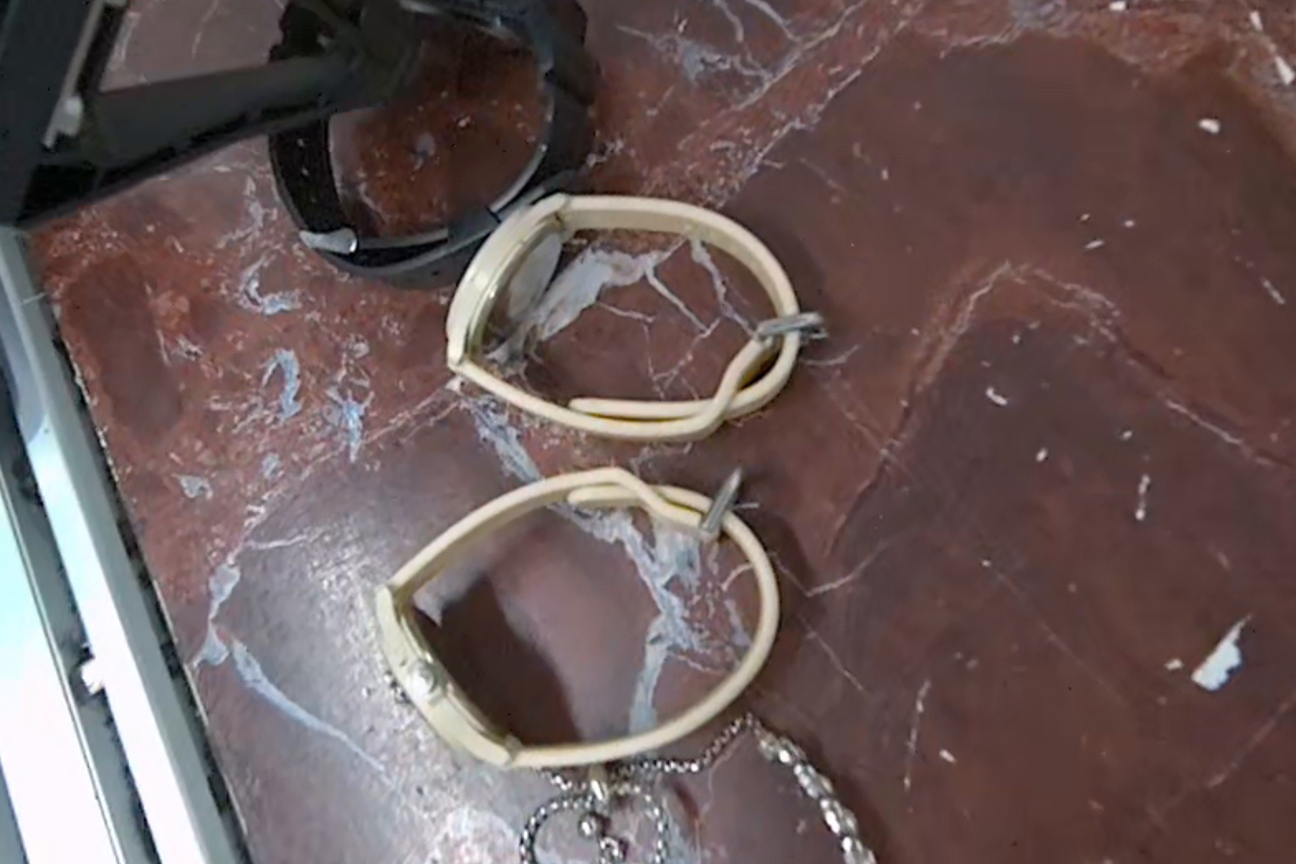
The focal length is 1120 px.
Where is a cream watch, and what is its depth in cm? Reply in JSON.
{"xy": [579, 491], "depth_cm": 22.3}
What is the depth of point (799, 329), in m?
0.218
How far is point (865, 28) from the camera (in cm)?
24.9
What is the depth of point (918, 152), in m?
0.238
